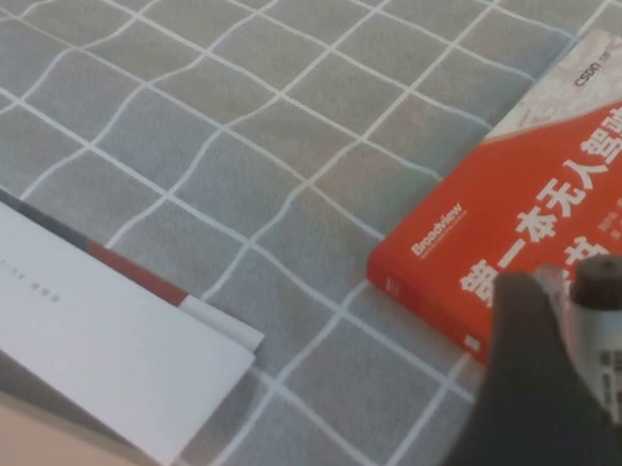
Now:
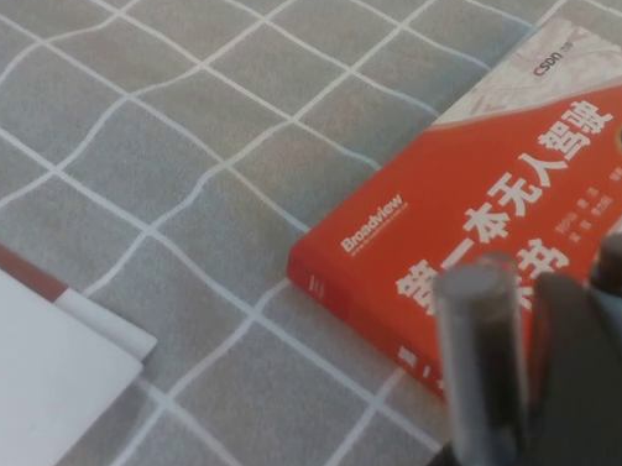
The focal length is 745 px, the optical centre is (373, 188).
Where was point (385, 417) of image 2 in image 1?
[456, 394]
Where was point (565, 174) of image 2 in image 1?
[606, 177]
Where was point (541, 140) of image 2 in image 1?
[583, 146]
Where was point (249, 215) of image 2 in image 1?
[330, 226]
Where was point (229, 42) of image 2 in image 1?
[302, 72]
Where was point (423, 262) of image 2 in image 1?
[482, 261]
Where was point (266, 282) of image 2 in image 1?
[349, 283]
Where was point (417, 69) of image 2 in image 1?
[468, 85]
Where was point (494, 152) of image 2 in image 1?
[540, 160]
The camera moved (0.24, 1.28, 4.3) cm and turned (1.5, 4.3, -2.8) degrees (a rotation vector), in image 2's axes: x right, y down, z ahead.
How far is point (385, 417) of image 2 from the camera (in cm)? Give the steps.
Same point in image 1: (456, 394)
Lens distortion: small
Without the rotation = (456, 394) rotated by (-1.5, -4.3, 2.8) degrees = (390, 417)
Shift in x = 390 - 385 = 5 px, too small to triangulate
Depth by eye ≈ 22.3 cm
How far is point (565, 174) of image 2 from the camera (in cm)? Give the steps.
Same point in image 1: (606, 177)
Lens distortion: small
Without the rotation = (606, 177) rotated by (-1.5, -4.3, 2.8) degrees = (546, 206)
Shift in y = 206 - 174 = 32 px
Pixels from centre = 206 - 188 = 18 px
Depth = (focal length * move down - pixels from centre * move ahead) / shift = (745 * 1.28 - 18 * 4.3) / 32 = (953.6 - 77.4) / 32 = 876.2 / 32 = 27.4 cm
